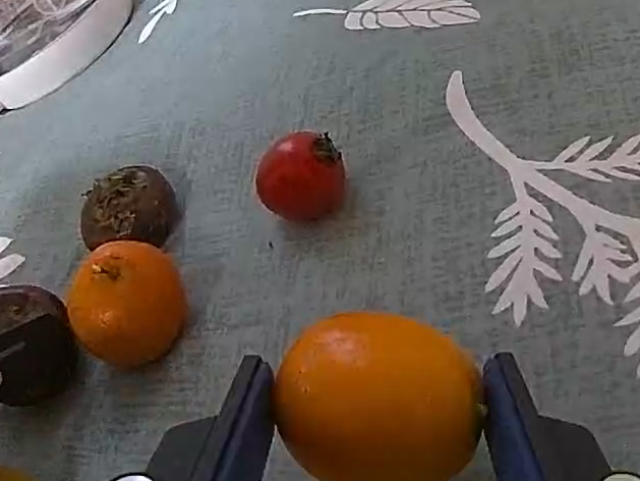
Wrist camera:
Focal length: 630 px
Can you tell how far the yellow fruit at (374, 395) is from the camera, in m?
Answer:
0.105 m
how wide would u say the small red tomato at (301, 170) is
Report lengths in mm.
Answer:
30 mm
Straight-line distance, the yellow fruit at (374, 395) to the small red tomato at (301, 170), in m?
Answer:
0.106 m
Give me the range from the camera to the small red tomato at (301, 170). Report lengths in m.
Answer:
0.199 m
